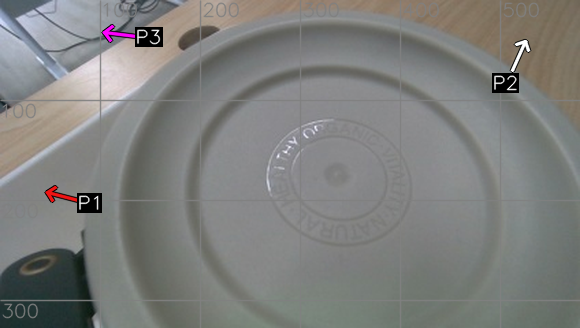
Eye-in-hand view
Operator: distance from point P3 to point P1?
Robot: I get 179.7 centimeters.
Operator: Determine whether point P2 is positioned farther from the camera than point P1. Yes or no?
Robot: Yes
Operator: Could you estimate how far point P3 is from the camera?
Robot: Looks like 154.3 centimeters.
